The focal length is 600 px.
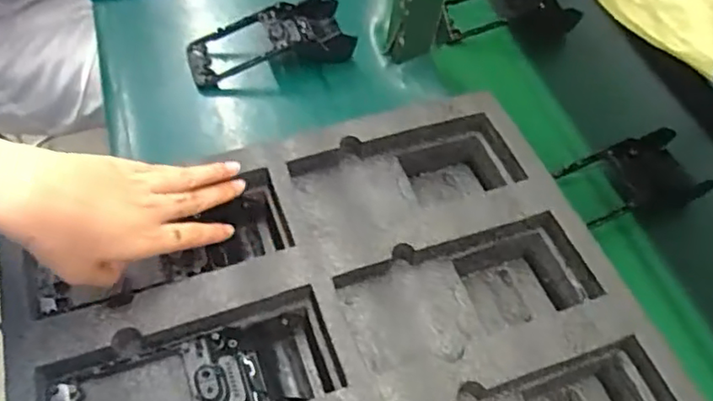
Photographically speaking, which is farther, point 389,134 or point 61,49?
point 61,49

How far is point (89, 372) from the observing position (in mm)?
418

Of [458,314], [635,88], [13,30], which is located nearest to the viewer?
[458,314]

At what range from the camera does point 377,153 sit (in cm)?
54.7

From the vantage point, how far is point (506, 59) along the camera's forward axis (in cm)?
75.8

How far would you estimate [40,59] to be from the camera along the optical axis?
0.890 meters

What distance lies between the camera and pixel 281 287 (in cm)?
44.1

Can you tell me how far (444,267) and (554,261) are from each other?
0.311 ft

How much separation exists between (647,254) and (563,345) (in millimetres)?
225

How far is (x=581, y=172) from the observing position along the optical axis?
24.66 inches

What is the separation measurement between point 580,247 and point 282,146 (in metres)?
0.259

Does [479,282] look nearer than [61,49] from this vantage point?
Yes

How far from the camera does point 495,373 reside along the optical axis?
1.350 feet

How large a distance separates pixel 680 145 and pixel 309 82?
447mm

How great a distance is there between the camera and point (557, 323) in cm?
43.8

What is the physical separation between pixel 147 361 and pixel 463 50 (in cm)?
53.2

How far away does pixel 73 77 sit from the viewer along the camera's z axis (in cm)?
91.2

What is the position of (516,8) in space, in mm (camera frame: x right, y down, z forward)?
(205, -246, 778)

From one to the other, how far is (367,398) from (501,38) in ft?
1.716

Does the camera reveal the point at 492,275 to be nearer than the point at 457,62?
Yes

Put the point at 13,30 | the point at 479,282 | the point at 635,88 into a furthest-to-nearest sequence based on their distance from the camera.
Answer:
1. the point at 13,30
2. the point at 635,88
3. the point at 479,282

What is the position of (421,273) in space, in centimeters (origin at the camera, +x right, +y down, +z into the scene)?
(5.3, 5.9, 48.5)

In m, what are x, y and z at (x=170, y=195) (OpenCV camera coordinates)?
(-0.134, -0.004, 0.436)
